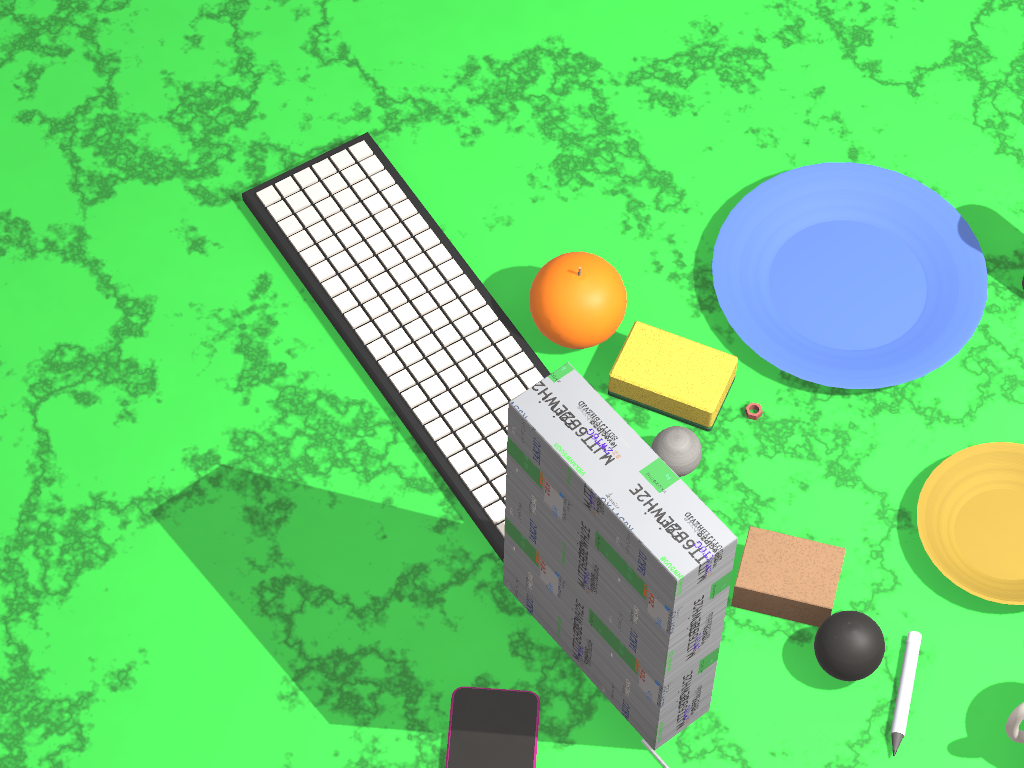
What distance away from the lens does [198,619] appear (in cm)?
240.5

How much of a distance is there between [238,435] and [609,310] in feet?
1.087

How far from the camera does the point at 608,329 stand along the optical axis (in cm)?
251.2

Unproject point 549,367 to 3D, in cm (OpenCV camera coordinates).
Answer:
(3.2, -1.4, 254.2)

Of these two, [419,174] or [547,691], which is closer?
[547,691]

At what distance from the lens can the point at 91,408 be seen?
251.2cm

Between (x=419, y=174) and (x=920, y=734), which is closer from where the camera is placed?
(x=920, y=734)

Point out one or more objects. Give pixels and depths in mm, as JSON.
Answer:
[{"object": "box", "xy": [788, 577], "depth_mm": 2394}, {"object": "sponge", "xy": [672, 376], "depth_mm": 2500}]

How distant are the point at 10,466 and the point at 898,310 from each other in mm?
775

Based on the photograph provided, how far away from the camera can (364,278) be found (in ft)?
8.426

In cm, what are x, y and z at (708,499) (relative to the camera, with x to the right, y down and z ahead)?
(16.4, 9.7, 247.4)

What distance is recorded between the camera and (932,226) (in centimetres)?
261.3

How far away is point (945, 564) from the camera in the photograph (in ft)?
7.948

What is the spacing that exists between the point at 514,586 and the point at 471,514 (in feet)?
0.264

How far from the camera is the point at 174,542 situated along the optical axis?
244.3 centimetres

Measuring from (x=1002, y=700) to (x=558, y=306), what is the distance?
49.3cm

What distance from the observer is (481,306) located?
8.393 ft

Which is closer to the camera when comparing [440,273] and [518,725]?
[518,725]
